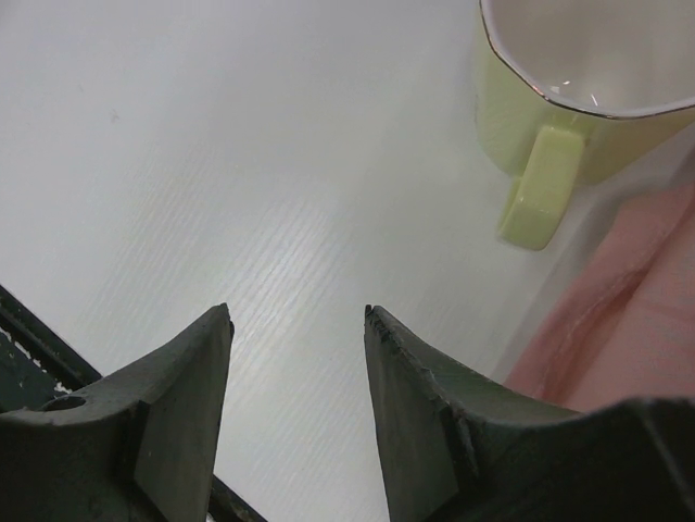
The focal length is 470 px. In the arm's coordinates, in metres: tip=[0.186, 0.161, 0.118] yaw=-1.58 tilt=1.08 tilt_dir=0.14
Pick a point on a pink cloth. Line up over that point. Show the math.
Pink cloth: pixel (653, 326)
Where the gripper would land: (354, 326)
Gap right in the image ≈ 0.123 m
Gap up in the image ≈ -0.003 m
Image right, in the arm's axes = (cos(yaw), sin(yaw)) = (cos(-1.58), sin(-1.58)) = (-0.009, -1.000)
Image up, in the arm's axes = (-sin(yaw), cos(yaw)) = (1.000, -0.009)
Move = gap right × image right + gap up × image up = 0.123 × (-0.009, -1.000) + (-0.003) × (1.000, -0.009) = (-0.004, -0.123) m
New position = tip + move = (0.186, 0.161) + (-0.004, -0.123) = (0.182, 0.038) m
Length of the move = √((-0.004)² + (-0.123)²) = 0.123 m
Lined up already (within 0.02 m)? 0.123 ≥ 0.02, so no
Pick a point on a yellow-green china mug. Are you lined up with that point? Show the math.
Yellow-green china mug: pixel (602, 73)
Where the gripper would land: (354, 326)
Gap right in the image ≈ 0.127 m
Gap up in the image ≈ 0.120 m
Image right, in the arm's axes = (cos(yaw), sin(yaw)) = (cos(-1.58), sin(-1.58)) = (-0.009, -1.000)
Image up, in the arm's axes = (-sin(yaw), cos(yaw)) = (1.000, -0.009)
Move = gap right × image right + gap up × image up = 0.127 × (-0.009, -1.000) + 0.120 × (1.000, -0.009) = (0.119, -0.128) m
New position = tip + move = (0.186, 0.161) + (0.119, -0.128) = (0.305, 0.033) m
Length of the move = √(0.119² + (-0.128)²) = 0.175 m
Lined up (within 0.02 m)? 0.175 ≥ 0.02, so no
